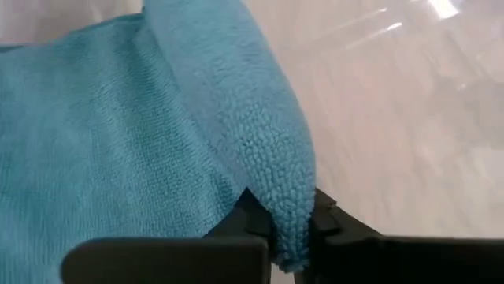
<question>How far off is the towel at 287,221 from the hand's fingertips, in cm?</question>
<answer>3.5</answer>
